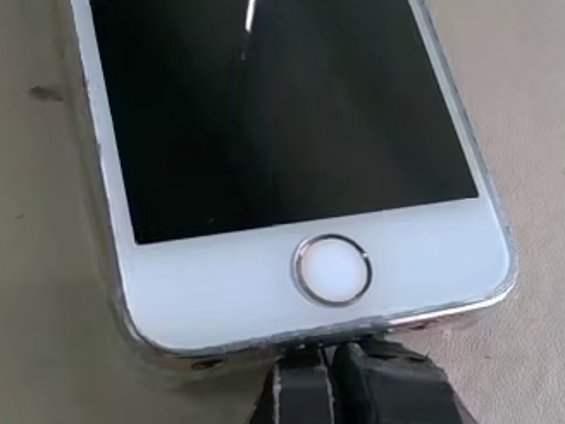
Grasp planning: width of the round home button? [cm] Answer: ~1.1 centimeters.
What's the depth of the round home button in this frame? [cm] Answer: ~9.5 centimeters.
